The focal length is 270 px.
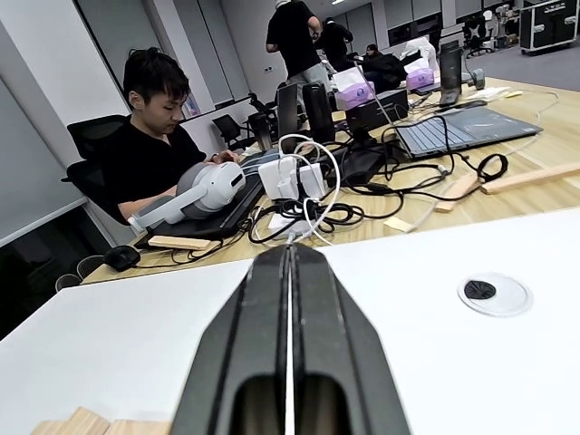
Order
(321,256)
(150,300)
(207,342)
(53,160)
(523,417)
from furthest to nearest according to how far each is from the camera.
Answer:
(53,160) > (150,300) > (523,417) > (321,256) > (207,342)

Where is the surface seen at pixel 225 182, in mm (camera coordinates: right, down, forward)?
(-141, -111, 598)

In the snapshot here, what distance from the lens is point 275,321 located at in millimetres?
63

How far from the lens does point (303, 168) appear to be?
51.9 centimetres

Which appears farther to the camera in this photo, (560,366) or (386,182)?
(386,182)

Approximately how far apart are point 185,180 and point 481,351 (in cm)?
57.7

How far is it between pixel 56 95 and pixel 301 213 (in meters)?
1.481

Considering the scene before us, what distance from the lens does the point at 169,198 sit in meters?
0.762

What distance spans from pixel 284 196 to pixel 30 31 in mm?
1543

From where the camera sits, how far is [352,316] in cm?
6.5

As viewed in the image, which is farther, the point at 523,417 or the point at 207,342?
the point at 523,417

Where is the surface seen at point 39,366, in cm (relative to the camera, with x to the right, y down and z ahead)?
(-34.4, 18.2, 37.2)

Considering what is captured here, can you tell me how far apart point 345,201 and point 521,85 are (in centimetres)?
85.9

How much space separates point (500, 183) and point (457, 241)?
165 mm

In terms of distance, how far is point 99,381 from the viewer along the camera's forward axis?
316 millimetres

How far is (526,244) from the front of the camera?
297 millimetres

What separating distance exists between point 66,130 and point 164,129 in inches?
27.57

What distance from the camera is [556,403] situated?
0.563 ft

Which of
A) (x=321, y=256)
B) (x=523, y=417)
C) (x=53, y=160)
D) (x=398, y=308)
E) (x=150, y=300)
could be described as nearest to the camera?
(x=321, y=256)

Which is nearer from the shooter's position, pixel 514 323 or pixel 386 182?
pixel 514 323

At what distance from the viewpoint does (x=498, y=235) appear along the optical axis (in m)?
0.321

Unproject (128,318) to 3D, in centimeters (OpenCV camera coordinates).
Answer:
(-24.0, 12.6, 40.9)

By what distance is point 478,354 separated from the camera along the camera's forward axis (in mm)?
215
